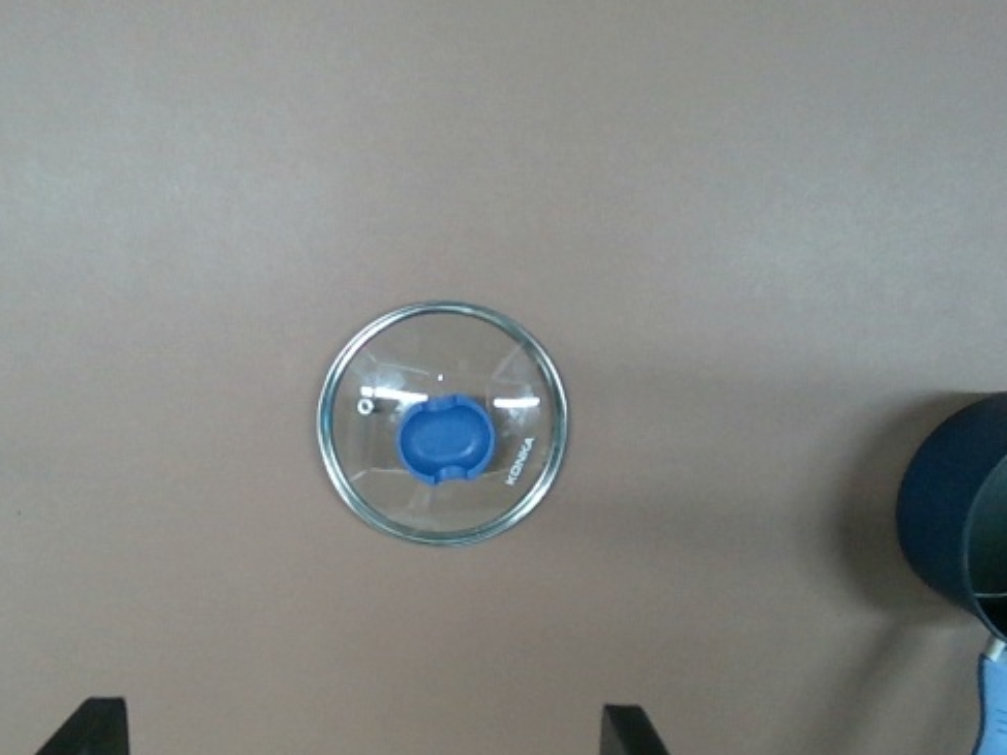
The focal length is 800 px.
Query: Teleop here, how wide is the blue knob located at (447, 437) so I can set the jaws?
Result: around 6.4 centimetres
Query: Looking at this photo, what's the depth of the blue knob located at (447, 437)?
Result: around 51.8 centimetres
